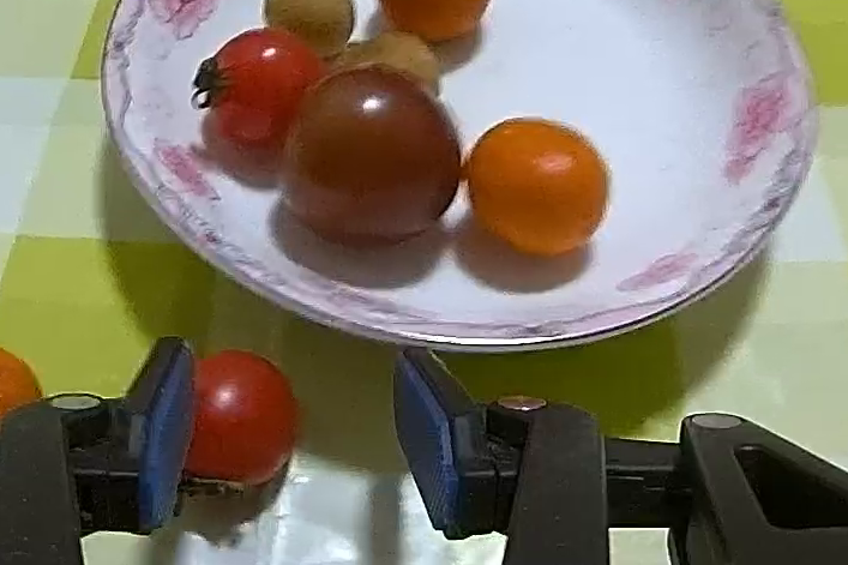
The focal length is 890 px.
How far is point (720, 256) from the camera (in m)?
0.17
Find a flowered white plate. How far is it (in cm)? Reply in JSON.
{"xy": [629, 25], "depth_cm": 25.2}
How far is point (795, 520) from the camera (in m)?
0.07
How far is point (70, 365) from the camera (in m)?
0.20
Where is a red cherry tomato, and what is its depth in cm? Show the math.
Pixel: (242, 400)
Opposite edges: (237, 483), (251, 353)
Apparent size = √((251 − 237)² + (483 − 353)²) = 131 px
True size ≈ 2.7 cm
Depth = focal length × true size / apparent size = 890 × 2.7 / 131 = 18.3 cm
